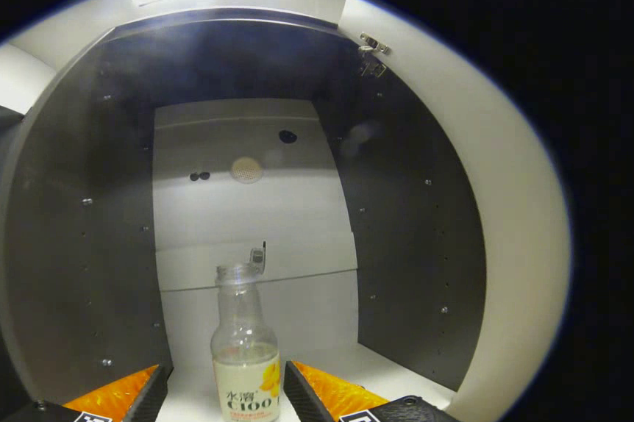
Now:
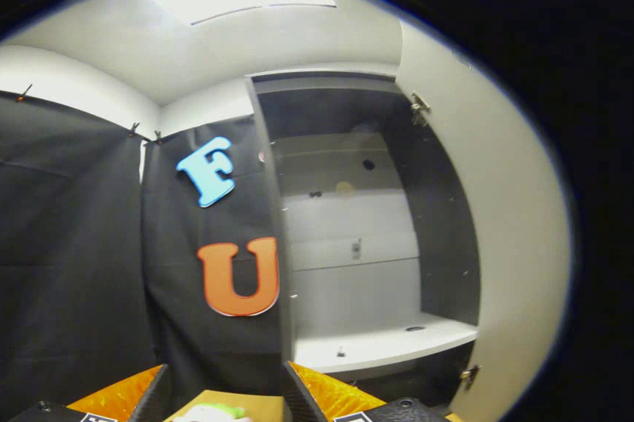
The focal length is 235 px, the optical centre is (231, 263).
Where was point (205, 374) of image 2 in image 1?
hidden
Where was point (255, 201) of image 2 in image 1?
hidden
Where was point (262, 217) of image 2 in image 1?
hidden
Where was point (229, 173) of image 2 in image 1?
hidden
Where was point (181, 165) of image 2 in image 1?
hidden
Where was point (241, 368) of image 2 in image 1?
hidden
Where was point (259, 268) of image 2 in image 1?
hidden
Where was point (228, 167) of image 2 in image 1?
hidden
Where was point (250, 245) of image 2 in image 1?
hidden
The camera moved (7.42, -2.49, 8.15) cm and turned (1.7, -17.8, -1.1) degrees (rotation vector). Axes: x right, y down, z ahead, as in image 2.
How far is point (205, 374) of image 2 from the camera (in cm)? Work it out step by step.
Match in image 1: hidden, so can't triangulate
Estimated depth: about 79.9 cm
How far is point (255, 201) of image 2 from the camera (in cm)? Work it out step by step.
Match in image 1: hidden, so can't triangulate
Estimated depth: about 81.3 cm
